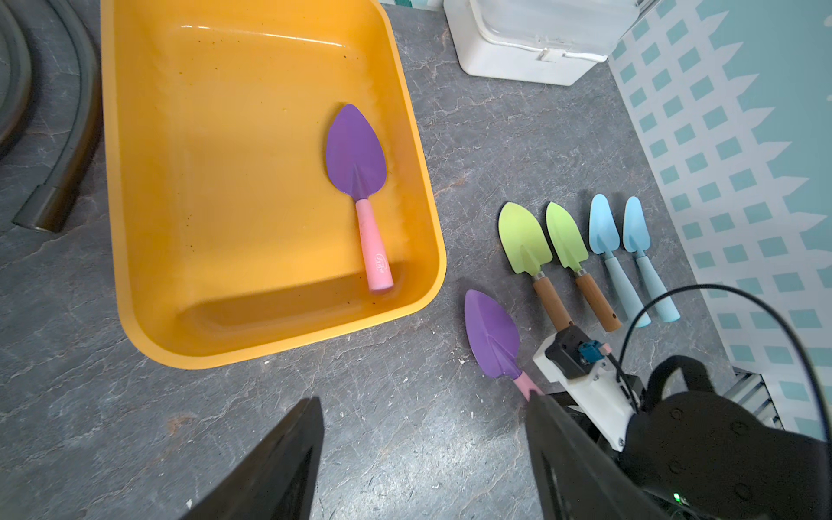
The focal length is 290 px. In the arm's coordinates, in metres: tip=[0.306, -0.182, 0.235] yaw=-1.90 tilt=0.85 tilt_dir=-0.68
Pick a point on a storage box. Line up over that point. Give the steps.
Storage box: at (225, 157)
Going straight down, the gripper lands at: (340, 373)
Gap right in the picture: about -0.131 m
Gap up in the picture: about 0.198 m
Picture right, in the arm's axes = (cos(yaw), sin(yaw)) = (cos(-1.90), sin(-1.90)) = (-0.323, -0.946)
Picture up, in the arm's axes = (-sin(yaw), cos(yaw)) = (0.946, -0.323)
Move = gap right * picture right + gap up * picture up = -0.131 * (-0.323, -0.946) + 0.198 * (0.946, -0.323) = (0.230, 0.060) m
New position = tip + move = (0.306, -0.182) + (0.230, 0.060) = (0.536, -0.122) m
Length of the move = sqrt(0.230^2 + 0.060^2) = 0.238 m
Lined up before moving (within 0.02 m)? 0.238 >= 0.02, so no
